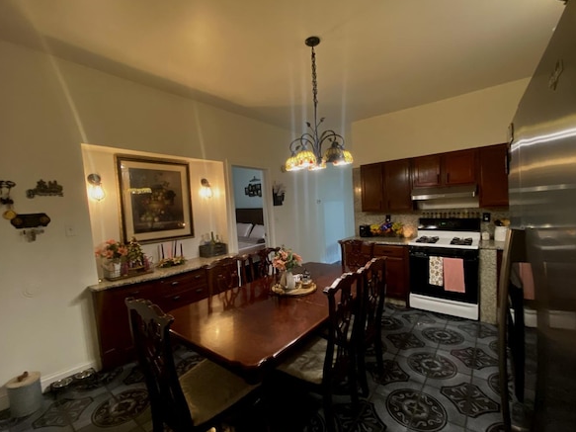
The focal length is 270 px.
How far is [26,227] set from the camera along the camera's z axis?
2.22 metres

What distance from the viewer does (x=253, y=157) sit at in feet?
13.5

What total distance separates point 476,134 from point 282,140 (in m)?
2.79

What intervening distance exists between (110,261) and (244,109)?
2439 mm

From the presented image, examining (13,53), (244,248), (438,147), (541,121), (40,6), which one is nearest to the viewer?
(541,121)

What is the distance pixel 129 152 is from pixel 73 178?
647mm

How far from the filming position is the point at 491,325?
2.94 meters

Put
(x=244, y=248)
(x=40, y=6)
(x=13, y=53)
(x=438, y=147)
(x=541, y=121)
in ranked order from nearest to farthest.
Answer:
(x=541, y=121)
(x=40, y=6)
(x=13, y=53)
(x=438, y=147)
(x=244, y=248)

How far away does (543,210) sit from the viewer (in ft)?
1.81

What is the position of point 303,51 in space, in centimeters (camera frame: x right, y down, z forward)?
(14, -143, 238)

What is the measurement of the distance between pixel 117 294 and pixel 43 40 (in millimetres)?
2143

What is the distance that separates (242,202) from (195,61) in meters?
3.93

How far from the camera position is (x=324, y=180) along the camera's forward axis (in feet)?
19.2

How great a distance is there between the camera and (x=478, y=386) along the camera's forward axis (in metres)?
2.03

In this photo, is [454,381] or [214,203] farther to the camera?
[214,203]

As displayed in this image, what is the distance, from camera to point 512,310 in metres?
0.82

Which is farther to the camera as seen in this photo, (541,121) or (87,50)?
(87,50)

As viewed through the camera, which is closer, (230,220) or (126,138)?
(126,138)

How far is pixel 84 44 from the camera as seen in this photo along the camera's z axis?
219cm

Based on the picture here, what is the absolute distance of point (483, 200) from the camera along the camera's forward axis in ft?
10.7

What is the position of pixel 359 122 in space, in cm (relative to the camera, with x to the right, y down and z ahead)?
(115, -151, 436)

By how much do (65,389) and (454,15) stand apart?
4.24m

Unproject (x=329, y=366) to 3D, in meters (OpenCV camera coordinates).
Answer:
(0.24, 0.87, 1.55)
